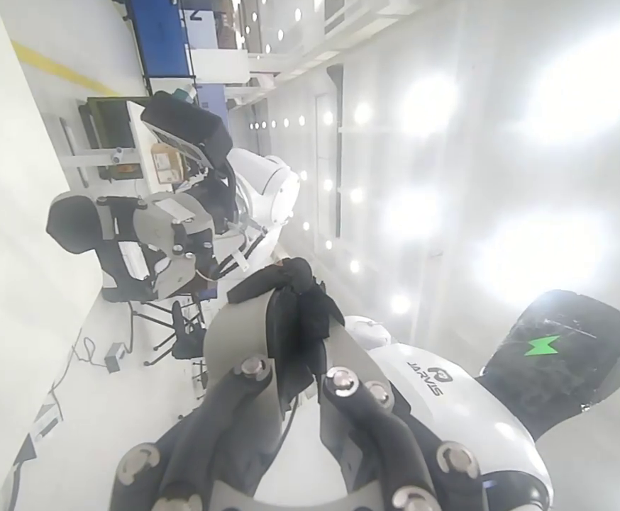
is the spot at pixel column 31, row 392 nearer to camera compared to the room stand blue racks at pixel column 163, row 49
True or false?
True
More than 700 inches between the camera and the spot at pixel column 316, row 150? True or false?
False
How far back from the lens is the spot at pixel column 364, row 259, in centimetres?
Along the camera's viewing axis, the spot at pixel column 364, row 259 is 798.8 centimetres out.
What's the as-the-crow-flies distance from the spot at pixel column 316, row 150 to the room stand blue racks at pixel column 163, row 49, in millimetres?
The segment joining the spot at pixel column 316, row 150 and the room stand blue racks at pixel column 163, row 49 has a length of 3669 millimetres.
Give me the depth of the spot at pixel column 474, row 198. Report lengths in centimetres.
From the viewpoint of this photo, the spot at pixel column 474, row 198 is 600.1 centimetres away.
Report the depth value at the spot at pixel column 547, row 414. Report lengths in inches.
The distance from the camera to the spot at pixel column 547, row 414 is 19.0 inches.
